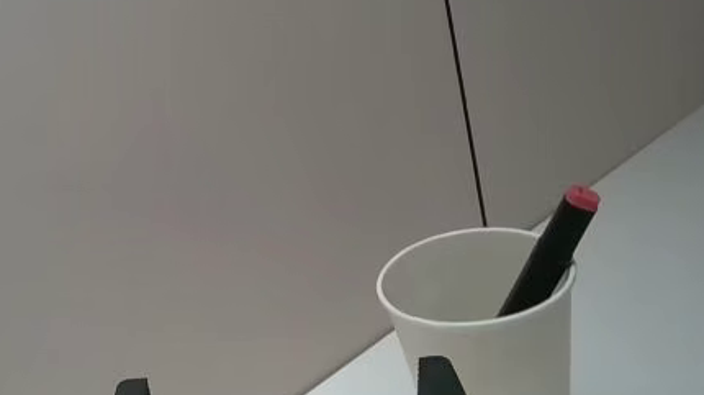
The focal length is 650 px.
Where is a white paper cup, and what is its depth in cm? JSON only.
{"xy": [487, 351], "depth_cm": 26.5}
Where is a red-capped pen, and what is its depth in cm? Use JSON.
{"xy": [552, 253], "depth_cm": 27.7}
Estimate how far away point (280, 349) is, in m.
0.41
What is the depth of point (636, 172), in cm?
58.7
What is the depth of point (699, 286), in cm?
42.3
